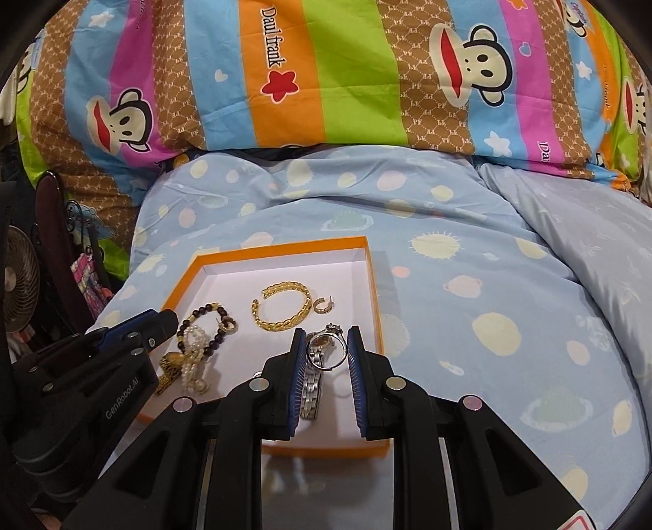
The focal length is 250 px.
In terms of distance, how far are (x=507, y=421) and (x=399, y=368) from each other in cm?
9.2

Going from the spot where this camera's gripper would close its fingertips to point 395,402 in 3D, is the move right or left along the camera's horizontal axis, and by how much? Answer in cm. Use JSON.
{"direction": "right", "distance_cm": 2.1}

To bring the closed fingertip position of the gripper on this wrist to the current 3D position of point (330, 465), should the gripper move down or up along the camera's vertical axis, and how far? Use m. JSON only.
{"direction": "down", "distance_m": 0.077}

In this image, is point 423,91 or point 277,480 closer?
point 277,480

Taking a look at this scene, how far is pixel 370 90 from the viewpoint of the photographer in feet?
1.195

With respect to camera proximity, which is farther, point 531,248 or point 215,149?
point 215,149

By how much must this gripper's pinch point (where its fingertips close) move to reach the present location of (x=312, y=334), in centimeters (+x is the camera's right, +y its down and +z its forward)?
(-1.3, 1.1, 6.7)

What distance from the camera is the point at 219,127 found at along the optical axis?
0.419 m

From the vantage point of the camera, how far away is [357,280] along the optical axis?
0.251 meters

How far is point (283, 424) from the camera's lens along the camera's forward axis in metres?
0.065

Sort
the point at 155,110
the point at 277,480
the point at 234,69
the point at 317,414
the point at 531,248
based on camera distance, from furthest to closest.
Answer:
the point at 155,110, the point at 234,69, the point at 531,248, the point at 317,414, the point at 277,480

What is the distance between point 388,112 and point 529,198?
0.291 m

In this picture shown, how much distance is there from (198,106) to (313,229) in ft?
1.265

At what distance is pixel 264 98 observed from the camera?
1.215ft

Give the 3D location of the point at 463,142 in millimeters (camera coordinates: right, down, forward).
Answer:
(267, -257, 393)

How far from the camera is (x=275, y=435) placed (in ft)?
0.212

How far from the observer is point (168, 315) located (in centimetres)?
14.7

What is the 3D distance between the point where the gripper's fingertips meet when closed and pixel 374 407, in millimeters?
60

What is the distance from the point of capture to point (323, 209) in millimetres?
363

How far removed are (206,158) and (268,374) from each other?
535mm

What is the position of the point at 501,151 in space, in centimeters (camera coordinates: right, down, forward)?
(35.2, -24.8, 37.7)

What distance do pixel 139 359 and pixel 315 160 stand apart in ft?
1.390

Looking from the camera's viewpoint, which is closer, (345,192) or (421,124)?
(345,192)

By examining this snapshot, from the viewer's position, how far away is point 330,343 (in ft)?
0.631

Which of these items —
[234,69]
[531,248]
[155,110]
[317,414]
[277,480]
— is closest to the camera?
[277,480]

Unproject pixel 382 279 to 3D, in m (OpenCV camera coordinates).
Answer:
(0.055, 0.005, 0.253)

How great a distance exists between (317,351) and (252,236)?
0.230 metres
